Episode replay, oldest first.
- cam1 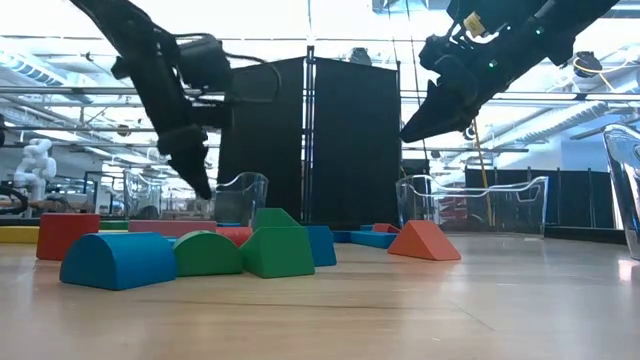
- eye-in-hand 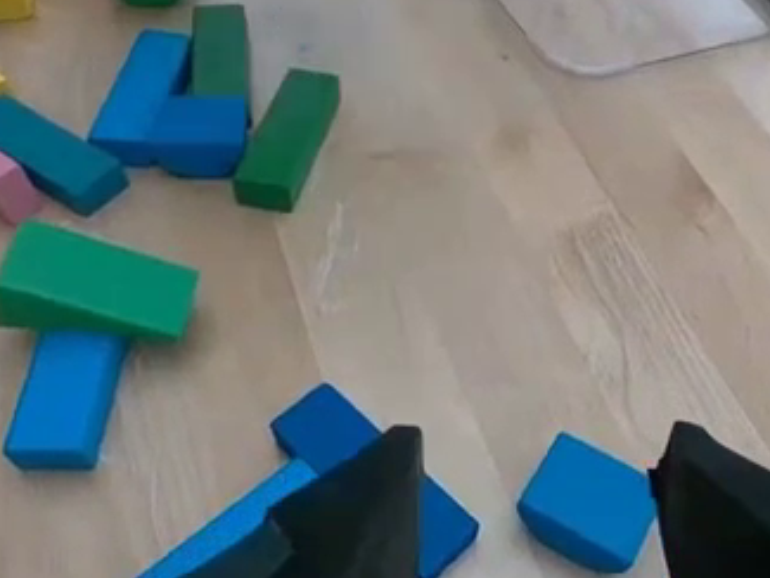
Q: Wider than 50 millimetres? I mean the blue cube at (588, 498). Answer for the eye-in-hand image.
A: no
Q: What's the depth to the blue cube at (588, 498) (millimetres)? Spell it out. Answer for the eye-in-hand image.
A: two hundred thirty-six millimetres
